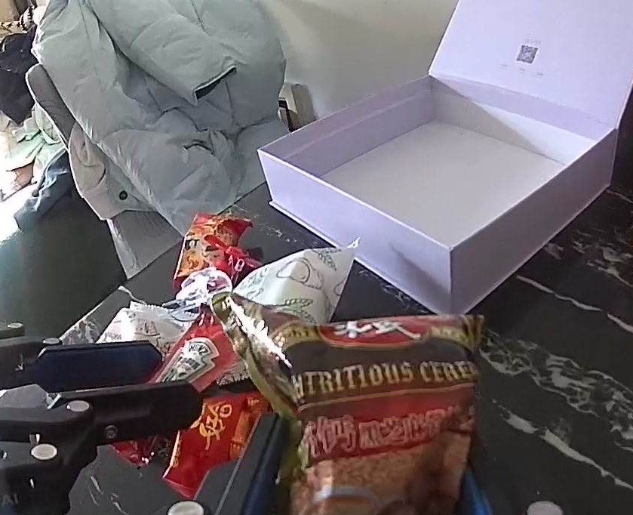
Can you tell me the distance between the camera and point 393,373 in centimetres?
9.4

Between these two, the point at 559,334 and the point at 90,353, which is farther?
the point at 559,334

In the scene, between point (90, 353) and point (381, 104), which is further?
point (381, 104)

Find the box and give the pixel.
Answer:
(367, 203)

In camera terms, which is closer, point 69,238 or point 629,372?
point 629,372

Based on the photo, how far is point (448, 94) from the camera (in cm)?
46.9

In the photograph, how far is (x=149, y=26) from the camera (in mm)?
777

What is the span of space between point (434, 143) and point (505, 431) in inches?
12.71

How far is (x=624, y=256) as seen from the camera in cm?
28.9

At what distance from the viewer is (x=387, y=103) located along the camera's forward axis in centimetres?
46.2

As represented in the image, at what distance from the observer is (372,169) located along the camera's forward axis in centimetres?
44.4

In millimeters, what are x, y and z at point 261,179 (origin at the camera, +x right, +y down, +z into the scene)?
(-116, -164, 960)

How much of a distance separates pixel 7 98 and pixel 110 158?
153.4cm

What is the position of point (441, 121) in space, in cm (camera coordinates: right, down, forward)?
(13.8, -15.6, 49.7)

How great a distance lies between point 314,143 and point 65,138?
1.999 ft

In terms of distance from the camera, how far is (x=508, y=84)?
40.3 centimetres

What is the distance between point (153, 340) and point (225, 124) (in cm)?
74.3

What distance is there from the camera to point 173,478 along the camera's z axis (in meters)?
0.21
